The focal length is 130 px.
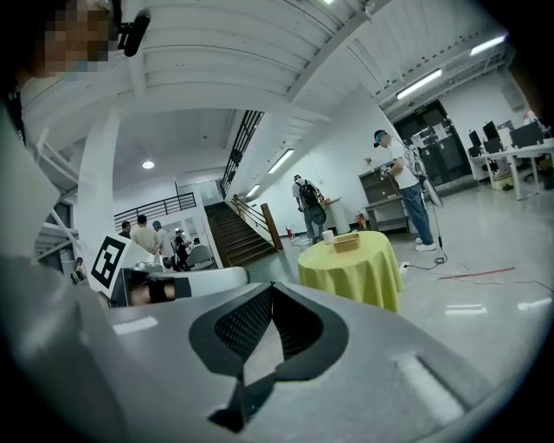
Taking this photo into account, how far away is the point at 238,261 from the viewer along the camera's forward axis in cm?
279.3

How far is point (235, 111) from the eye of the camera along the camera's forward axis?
3.915 metres

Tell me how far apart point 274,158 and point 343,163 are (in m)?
1.889

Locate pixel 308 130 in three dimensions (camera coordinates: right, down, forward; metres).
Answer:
(0.783, -2.112, 2.697)

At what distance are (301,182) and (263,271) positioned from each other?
1763 mm

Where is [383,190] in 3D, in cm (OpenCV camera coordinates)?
(191.6, -51.1, 190.5)

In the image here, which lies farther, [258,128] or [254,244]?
[254,244]

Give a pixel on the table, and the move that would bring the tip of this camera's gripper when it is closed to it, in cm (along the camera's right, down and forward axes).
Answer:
(351, 272), offset (34.3, 18.4, 40.7)

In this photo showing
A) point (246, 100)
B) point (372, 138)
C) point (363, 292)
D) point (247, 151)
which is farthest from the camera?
point (247, 151)

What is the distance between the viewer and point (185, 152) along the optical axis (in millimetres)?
5049

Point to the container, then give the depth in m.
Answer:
(347, 241), 0.645 m

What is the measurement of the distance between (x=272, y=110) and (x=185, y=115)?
4.036 meters

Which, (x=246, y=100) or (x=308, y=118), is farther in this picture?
(x=308, y=118)

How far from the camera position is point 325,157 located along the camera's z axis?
2690mm

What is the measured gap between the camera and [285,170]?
12.613ft

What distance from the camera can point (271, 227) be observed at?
315.4 centimetres

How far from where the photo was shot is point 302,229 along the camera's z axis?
3978 mm

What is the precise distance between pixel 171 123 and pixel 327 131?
5084 millimetres

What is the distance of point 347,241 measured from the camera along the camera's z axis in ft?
2.116
